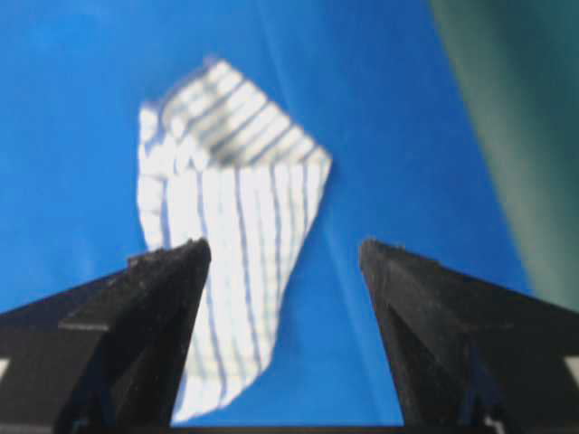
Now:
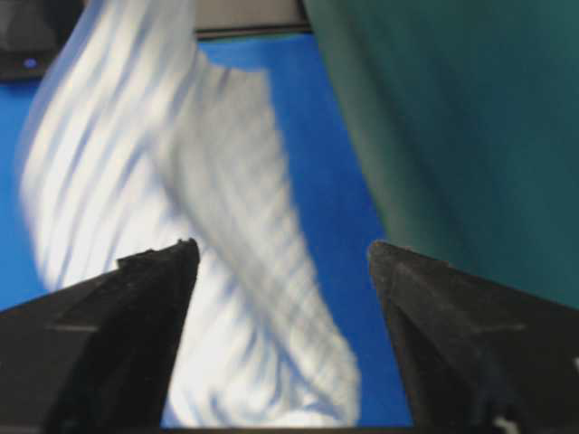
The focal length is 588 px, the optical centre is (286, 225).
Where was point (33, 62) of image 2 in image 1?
out of view
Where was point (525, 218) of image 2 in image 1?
out of view
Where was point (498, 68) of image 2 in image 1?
out of view
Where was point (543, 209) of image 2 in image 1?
out of view
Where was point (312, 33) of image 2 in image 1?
out of view
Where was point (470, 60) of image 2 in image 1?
out of view
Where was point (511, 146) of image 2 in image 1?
out of view
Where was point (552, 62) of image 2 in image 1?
out of view
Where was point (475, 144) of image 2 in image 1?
out of view
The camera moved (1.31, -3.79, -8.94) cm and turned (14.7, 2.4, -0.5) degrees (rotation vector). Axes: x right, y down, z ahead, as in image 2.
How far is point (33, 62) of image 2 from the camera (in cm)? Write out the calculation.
Same point in image 1: out of view, so can't triangulate
Estimated depth ~ 62.4 cm
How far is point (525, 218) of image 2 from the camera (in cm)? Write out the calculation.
Same point in image 1: out of view, so can't triangulate
Estimated depth ~ 47.1 cm
